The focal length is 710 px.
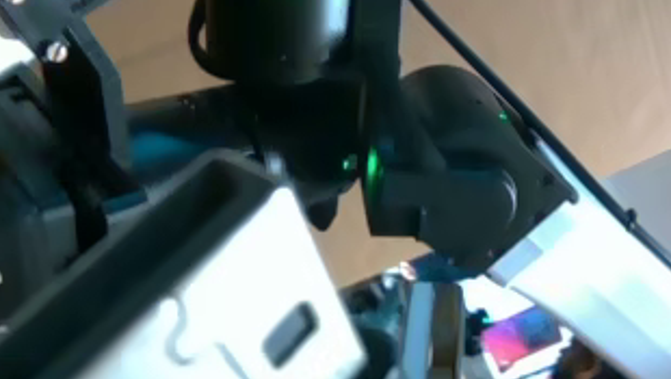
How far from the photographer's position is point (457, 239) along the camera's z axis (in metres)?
0.273

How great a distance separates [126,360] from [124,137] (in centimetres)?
17.9

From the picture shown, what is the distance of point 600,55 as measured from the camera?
0.890 m

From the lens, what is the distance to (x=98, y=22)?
87.8 centimetres

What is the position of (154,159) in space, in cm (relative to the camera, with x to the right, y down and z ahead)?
(-5.9, -1.0, 24.0)

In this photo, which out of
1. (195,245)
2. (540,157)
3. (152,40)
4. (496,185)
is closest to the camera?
(195,245)

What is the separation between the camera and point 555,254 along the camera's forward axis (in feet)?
0.980

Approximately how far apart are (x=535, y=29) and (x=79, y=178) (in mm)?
771

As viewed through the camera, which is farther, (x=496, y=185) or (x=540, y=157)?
(x=540, y=157)

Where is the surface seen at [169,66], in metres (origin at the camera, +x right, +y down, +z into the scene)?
(-0.204, -0.153, 0.898)

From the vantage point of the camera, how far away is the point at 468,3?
0.865 meters

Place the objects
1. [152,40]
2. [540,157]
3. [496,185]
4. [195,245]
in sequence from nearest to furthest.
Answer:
[195,245] < [496,185] < [540,157] < [152,40]

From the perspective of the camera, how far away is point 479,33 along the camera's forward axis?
881 mm

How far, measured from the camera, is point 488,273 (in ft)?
0.975

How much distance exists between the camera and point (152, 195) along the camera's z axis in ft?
0.757

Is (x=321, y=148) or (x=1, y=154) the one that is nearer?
(x=1, y=154)

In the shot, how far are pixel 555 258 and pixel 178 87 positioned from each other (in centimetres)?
69.4

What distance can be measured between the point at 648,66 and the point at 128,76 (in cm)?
67.0

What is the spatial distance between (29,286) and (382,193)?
0.402ft

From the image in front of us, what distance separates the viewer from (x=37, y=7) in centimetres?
19.0

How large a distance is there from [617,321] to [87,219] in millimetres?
247

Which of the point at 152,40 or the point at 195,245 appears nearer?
the point at 195,245

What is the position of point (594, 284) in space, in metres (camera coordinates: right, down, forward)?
(0.119, 0.044, 0.314)
